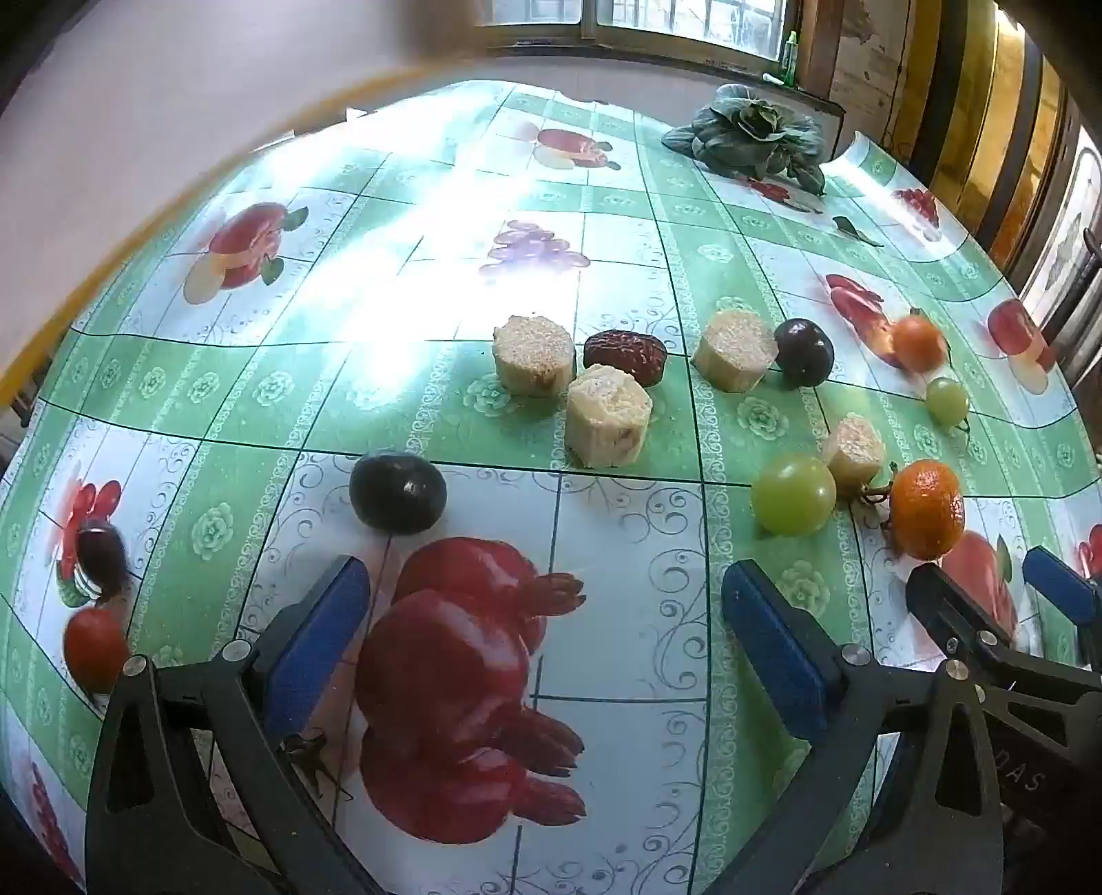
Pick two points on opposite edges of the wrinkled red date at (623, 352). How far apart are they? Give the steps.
Actual size ≈ 2.9 cm
Opposite edges: (586, 340), (663, 366)
Size in pixels = sqrt((663 - 586)^2 + (366 - 340)^2) = 81 px
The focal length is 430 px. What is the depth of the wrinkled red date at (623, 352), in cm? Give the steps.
Distance = focal length * actual size / size in pixels = 430 * 2.9 / 81 = 15.4 cm
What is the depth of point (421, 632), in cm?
10.4
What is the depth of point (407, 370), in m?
0.160
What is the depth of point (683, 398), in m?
0.151
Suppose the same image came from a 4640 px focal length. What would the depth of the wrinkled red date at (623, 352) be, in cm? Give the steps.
Distance = focal length * actual size / size in pixels = 4640 * 2.9 / 81 = 166.1 cm
